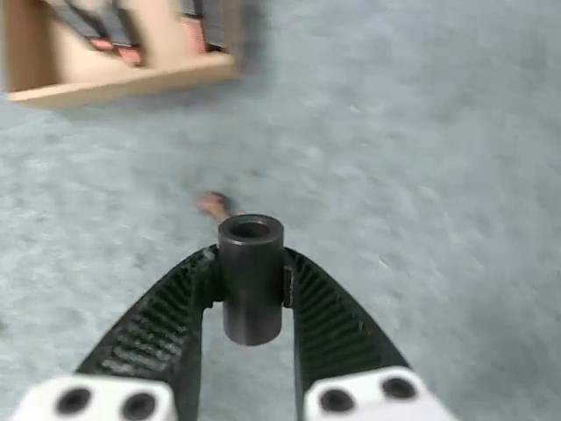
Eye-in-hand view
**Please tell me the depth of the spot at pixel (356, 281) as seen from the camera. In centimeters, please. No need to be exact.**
28

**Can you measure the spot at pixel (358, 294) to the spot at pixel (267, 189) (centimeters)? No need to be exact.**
10

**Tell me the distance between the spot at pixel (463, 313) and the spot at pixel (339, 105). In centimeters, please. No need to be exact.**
17

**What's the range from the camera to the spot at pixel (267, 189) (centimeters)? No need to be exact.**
28

